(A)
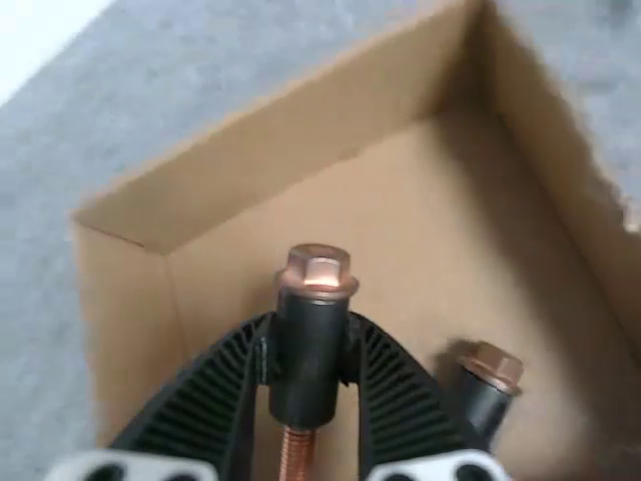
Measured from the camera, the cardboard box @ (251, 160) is 172 millimetres away.
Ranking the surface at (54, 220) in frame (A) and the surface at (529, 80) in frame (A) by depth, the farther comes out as the surface at (54, 220) in frame (A).
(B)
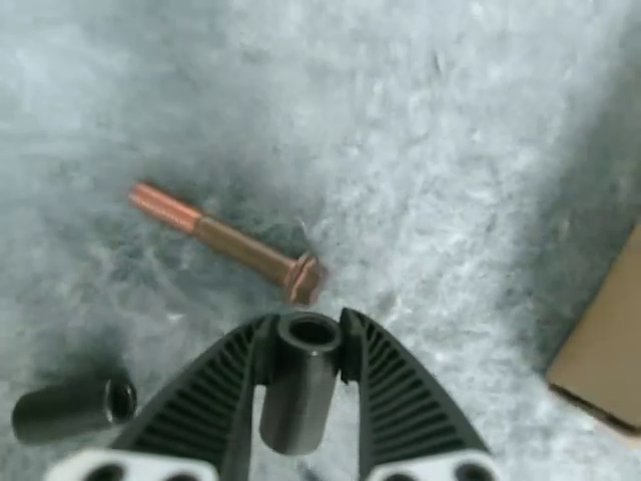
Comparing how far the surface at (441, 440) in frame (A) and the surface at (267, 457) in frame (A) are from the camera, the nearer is the surface at (441, 440) in frame (A).
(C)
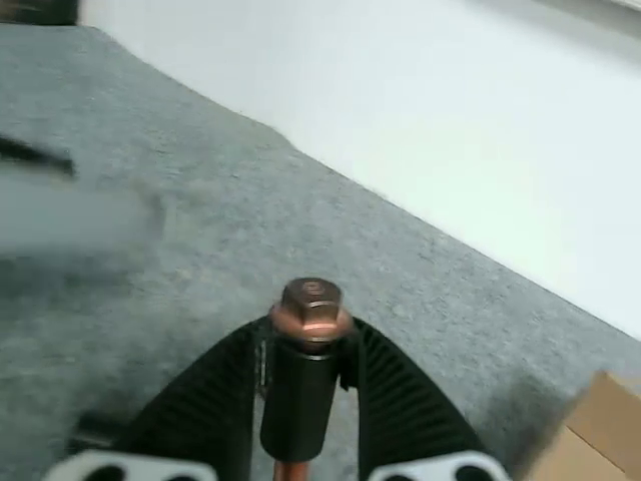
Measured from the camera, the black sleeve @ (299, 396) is 114 millimetres away.
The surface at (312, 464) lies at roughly 221 millimetres from the camera.
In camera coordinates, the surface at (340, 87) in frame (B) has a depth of 159 millimetres.
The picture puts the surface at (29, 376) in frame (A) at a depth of 218 millimetres.
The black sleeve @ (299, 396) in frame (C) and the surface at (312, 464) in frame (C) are 127 millimetres apart.
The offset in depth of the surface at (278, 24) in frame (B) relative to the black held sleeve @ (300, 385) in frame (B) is 48 millimetres.
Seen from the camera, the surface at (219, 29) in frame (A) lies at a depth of 241 millimetres.
